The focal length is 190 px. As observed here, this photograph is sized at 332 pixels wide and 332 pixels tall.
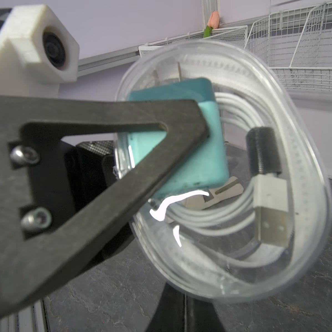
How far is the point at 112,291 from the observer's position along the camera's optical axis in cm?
41.8

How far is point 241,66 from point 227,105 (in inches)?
0.72

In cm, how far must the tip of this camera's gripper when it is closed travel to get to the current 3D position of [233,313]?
32.3

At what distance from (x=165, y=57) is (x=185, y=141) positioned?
0.048 metres

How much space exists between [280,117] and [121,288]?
1.489 ft

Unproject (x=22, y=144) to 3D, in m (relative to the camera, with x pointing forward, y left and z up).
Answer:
(0.069, 0.049, 0.007)

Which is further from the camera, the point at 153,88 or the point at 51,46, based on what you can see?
the point at 51,46

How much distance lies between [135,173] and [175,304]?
0.152 ft

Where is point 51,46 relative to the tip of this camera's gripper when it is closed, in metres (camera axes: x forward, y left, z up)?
(0.014, 0.074, 0.112)

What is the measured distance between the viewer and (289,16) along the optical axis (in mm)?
408

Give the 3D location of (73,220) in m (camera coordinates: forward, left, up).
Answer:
(0.064, 0.030, -0.016)

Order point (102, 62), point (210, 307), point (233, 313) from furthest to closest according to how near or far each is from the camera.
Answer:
point (102, 62) > point (233, 313) > point (210, 307)

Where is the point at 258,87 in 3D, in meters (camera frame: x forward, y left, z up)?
(0.083, -0.044, 0.035)

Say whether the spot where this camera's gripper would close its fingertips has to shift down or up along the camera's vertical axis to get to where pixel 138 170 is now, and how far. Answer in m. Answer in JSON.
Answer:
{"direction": "up", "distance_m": 0.047}

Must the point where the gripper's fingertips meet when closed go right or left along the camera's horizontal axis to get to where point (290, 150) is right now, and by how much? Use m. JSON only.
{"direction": "right", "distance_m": 0.045}

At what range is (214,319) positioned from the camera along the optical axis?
0.061m

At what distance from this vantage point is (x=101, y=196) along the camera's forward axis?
67 millimetres

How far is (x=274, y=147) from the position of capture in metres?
0.079

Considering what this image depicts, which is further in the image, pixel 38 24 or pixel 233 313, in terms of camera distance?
pixel 233 313

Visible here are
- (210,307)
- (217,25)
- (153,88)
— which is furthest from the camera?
(217,25)

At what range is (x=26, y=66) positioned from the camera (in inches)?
3.94

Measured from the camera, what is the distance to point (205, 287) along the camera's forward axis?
7.5cm

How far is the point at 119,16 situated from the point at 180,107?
0.498 metres

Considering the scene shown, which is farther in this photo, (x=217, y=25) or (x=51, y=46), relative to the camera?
(x=217, y=25)

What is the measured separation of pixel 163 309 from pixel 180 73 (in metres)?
0.096

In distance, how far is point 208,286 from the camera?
75 millimetres

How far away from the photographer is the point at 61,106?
0.240 feet
